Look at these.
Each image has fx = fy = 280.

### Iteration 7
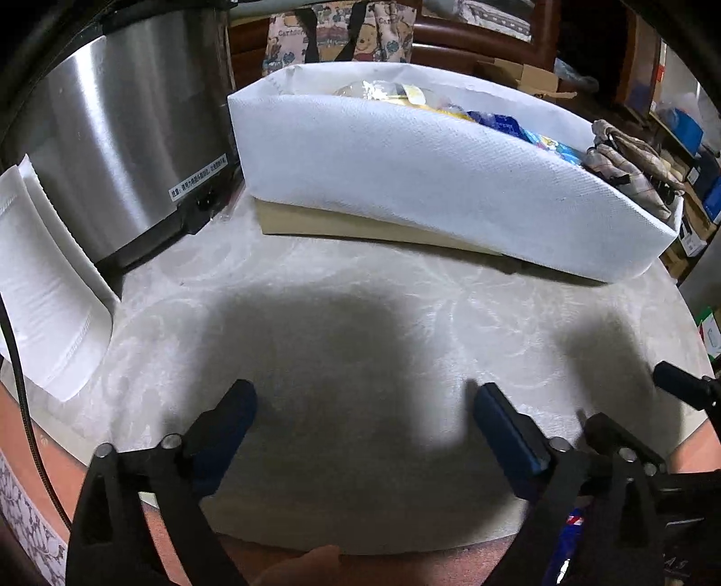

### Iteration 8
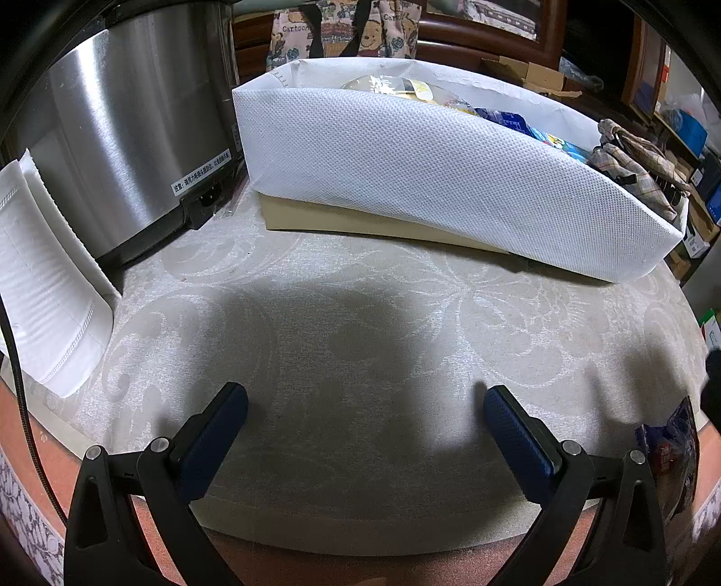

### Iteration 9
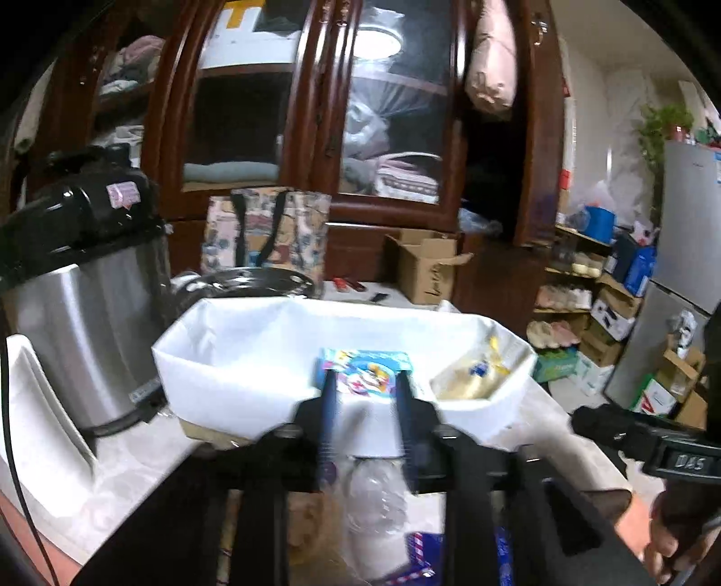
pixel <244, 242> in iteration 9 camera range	49 cm
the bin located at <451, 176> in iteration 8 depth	10 cm
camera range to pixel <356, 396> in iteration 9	17 cm
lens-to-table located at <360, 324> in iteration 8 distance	14 cm
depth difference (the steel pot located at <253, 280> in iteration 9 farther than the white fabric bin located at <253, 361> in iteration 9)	16 cm
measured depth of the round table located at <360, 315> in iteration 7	14 cm
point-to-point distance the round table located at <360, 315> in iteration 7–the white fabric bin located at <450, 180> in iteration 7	8 cm
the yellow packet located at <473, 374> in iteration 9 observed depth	24 cm
